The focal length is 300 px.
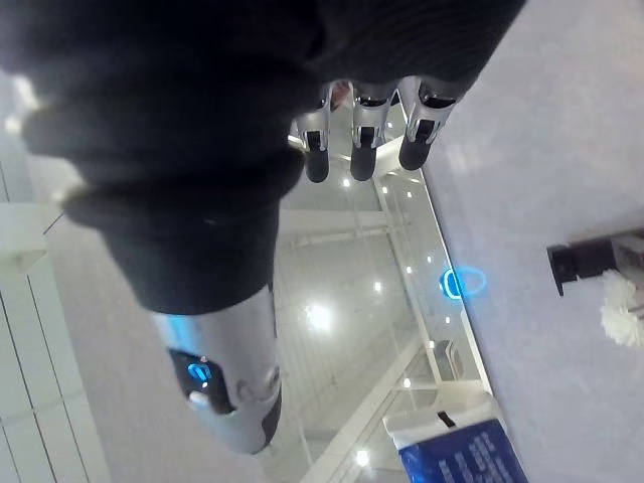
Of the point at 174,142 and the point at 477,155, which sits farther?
the point at 477,155

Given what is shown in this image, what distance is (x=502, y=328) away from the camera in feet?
1.494

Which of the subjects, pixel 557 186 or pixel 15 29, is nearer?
pixel 15 29

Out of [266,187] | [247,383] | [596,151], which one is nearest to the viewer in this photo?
[266,187]

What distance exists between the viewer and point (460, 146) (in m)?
0.451

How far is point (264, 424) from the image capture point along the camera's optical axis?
85mm

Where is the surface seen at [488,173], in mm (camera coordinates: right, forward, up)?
(254, 439, 114)

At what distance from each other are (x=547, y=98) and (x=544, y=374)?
1.253 ft

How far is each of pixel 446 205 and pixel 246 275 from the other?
1.549 ft

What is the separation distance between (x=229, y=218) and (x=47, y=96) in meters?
0.029

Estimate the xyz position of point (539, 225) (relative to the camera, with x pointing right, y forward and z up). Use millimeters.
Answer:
(312, 417, 37)

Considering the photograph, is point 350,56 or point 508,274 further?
point 508,274

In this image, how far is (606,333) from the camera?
39.3 centimetres

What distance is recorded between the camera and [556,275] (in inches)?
14.57

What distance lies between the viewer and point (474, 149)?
0.443m

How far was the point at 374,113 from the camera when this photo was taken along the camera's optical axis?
0.457 feet

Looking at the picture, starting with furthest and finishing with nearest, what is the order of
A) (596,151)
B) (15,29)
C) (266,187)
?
1. (596,151)
2. (266,187)
3. (15,29)

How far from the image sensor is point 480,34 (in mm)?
55

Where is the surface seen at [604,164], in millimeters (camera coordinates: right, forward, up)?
(368, 378, 111)

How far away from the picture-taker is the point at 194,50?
0.040 meters

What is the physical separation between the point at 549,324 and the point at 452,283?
0.447ft

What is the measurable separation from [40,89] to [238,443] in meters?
0.084

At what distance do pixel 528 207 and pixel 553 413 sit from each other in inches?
11.81
